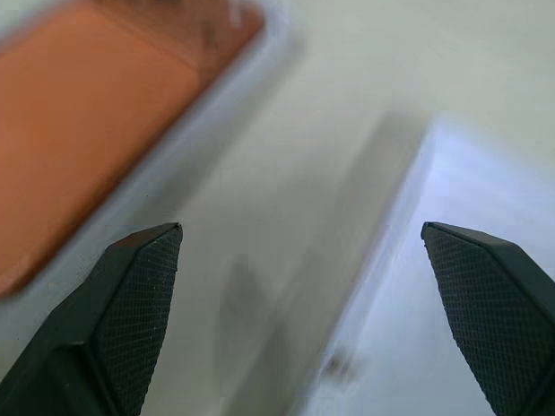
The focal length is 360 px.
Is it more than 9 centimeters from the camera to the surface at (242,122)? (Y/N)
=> Y
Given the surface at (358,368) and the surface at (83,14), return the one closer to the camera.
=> surface at (358,368)
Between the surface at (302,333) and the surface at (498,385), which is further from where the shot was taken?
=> surface at (302,333)
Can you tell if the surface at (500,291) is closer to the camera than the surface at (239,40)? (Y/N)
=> Y
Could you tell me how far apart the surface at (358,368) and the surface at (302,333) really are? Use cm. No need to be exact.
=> 2
